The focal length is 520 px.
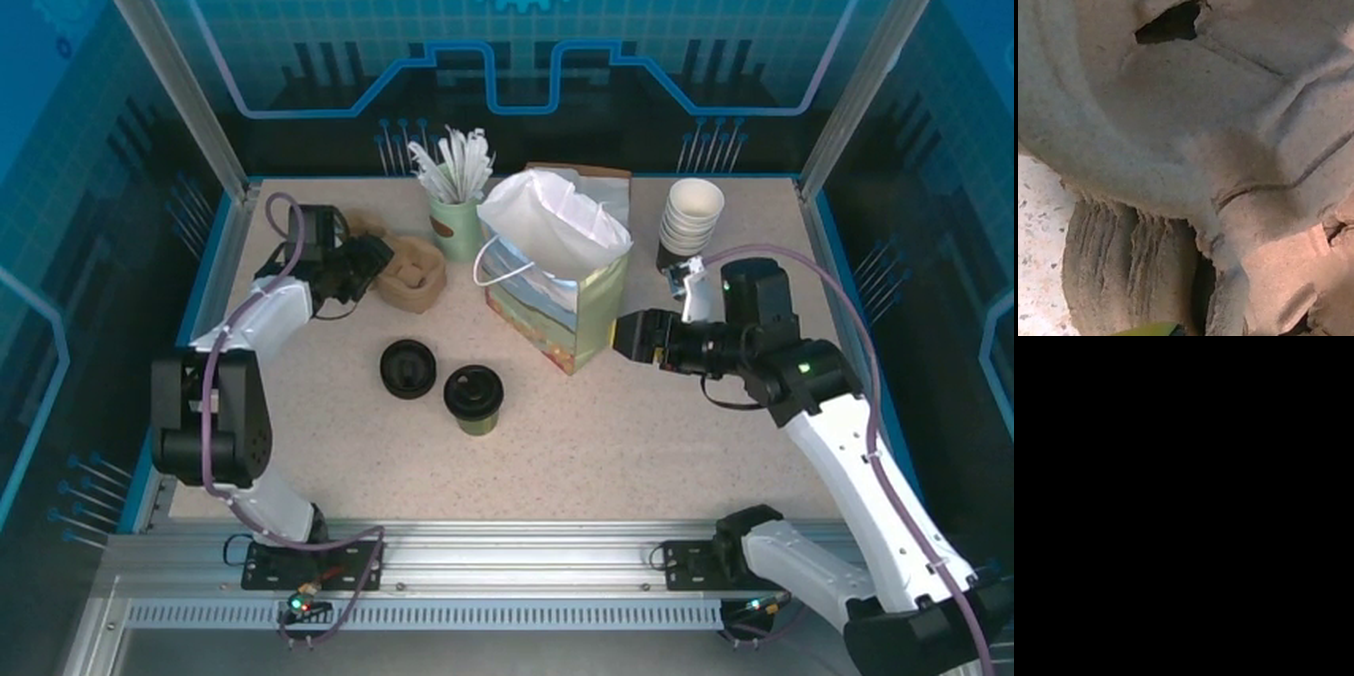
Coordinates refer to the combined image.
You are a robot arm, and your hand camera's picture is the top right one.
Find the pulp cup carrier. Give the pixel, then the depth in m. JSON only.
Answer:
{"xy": [1260, 109], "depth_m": 0.100}

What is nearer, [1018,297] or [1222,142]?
[1222,142]

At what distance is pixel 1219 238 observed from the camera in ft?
0.32

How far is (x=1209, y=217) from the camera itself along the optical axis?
9.4 centimetres

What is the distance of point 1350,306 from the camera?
0.18 meters

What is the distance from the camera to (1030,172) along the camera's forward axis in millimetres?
189

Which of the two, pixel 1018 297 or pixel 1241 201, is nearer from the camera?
pixel 1241 201

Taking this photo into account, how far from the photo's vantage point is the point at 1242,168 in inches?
4.02

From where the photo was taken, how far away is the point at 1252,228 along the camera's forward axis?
10.8cm

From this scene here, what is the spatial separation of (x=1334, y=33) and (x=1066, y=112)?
6.9 cm

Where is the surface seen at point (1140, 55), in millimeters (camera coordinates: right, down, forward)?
(-10, -27, 128)

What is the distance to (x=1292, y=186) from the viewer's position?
0.10m

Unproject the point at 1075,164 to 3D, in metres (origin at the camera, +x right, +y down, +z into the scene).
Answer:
(-0.016, -0.001, 0.080)

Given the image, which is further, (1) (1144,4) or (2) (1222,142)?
(1) (1144,4)

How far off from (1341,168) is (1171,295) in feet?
0.15

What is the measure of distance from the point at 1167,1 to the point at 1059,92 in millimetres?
62

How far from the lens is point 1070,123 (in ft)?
0.26
